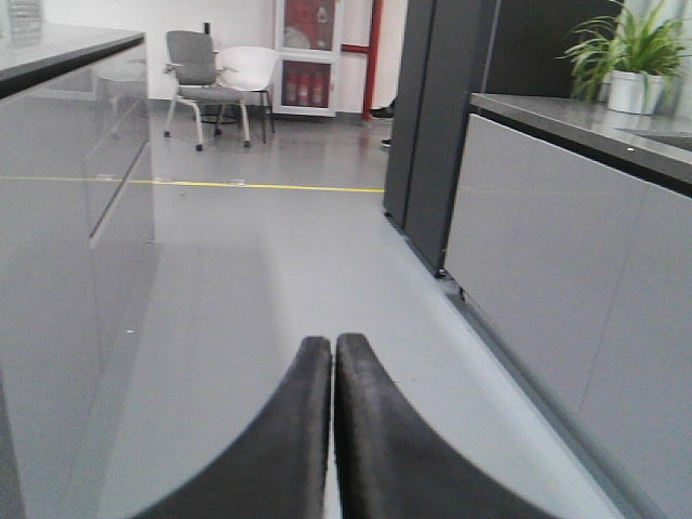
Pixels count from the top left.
Please report the distance between the lens and the white pot. A rough figure will do. 6ft
What's the depth of the spot at pixel (600,351) in this frame? A rough figure will do. 4ft
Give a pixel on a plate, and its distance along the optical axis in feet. I don't see any plate in this image.
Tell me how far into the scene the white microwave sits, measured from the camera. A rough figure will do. No white microwave in view, so I can't say.
How far back from the lens is the spot at pixel (187,283)? A rough figure will do. 7ft
quick q: the green plant under 10ft from the cam? Answer yes or no. yes
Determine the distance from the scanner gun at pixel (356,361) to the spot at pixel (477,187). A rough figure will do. I don't see the scanner gun anywhere in the frame.
